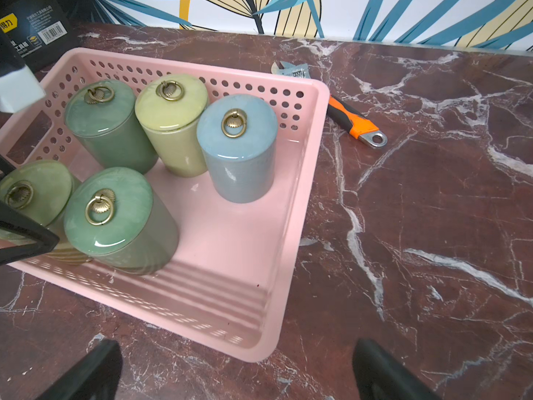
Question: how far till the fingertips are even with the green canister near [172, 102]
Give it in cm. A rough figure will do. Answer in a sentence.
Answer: Moving straight along its axis, the tool tip reaches the level of the green canister near [172, 102] after 21 cm.

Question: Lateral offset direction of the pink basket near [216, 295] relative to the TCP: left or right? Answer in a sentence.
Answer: In the photo, the pink basket near [216, 295] is found to the left of the gripper.

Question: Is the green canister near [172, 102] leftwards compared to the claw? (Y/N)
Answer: Y

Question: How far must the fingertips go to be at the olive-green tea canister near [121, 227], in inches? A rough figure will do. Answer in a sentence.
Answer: Measured from the fingertips, the olive-green tea canister near [121, 227] is 6 in away.

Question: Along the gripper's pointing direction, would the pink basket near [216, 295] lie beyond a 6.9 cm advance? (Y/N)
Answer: Y

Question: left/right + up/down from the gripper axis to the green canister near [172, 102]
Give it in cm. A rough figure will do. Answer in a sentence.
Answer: The sideways and vertical offset from the gripper's axis to the green canister near [172, 102] is 7 cm to the left and 7 cm up.

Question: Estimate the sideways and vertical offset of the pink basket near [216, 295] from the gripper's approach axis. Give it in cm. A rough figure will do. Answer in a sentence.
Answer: In gripper coordinates, pointing the fingers straight at the pink basket near [216, 295] calls for a shift of 2 cm to the left and 10 cm down.

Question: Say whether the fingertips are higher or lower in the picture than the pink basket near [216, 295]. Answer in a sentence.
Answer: The fingertips are lower in the picture.

